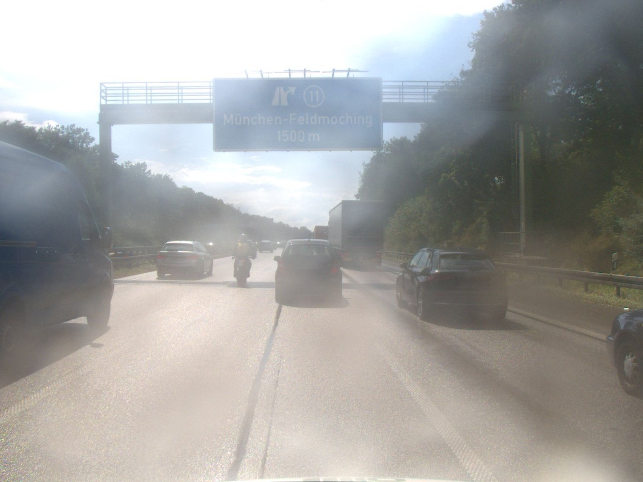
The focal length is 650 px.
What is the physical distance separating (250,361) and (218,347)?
1270 mm

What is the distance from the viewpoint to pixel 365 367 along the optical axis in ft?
26.2

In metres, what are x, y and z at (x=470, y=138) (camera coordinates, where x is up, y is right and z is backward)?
(6.15, 9.42, -40.92)

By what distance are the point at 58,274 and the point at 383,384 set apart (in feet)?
15.6

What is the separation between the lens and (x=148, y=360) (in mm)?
8287

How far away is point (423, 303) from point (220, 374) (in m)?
6.59

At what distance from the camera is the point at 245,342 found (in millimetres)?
9955

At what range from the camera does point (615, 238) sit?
85.9 feet

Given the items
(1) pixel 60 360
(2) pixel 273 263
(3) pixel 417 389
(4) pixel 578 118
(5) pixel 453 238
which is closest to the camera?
(3) pixel 417 389

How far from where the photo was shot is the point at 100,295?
10845 millimetres

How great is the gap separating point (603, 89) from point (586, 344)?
102ft

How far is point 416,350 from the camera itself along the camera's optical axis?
9.38m

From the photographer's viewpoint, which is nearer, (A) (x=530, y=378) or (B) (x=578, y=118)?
(A) (x=530, y=378)

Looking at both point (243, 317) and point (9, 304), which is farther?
point (243, 317)

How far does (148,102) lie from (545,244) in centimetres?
2094

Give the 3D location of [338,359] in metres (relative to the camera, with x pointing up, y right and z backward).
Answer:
(-1.51, 0.23, -8.70)

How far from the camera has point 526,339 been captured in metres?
10.6

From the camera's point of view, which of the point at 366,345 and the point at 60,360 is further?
the point at 366,345

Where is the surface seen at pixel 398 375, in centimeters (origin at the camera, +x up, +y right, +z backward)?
(-148, 88, -748)

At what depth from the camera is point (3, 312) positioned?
303 inches

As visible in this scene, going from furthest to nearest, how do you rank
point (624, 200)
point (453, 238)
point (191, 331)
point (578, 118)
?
point (453, 238) → point (578, 118) → point (624, 200) → point (191, 331)

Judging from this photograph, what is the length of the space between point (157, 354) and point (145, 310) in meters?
6.09

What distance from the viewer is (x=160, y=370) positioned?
25.5 ft
